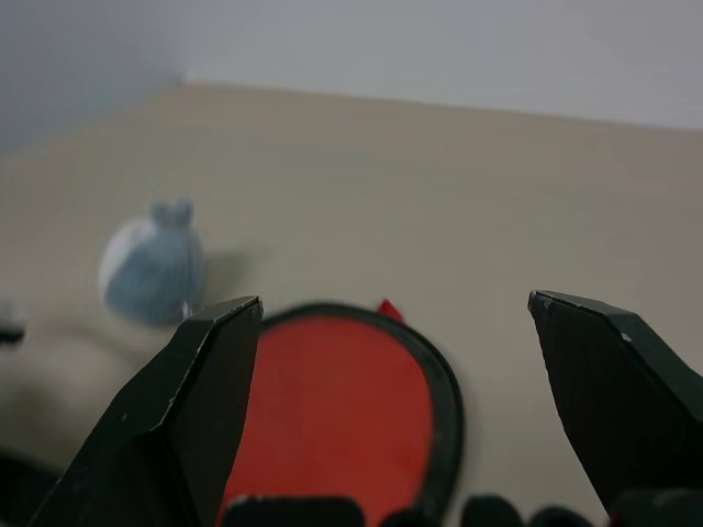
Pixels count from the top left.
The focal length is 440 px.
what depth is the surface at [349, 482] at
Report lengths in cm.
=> 21.9cm
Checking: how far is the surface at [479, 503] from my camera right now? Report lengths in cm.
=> 5.2cm
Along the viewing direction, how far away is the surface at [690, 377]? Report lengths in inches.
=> 2.5in
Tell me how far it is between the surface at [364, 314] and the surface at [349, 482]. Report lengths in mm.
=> 116mm
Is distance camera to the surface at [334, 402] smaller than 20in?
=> yes
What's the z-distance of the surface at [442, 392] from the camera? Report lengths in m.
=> 0.255m
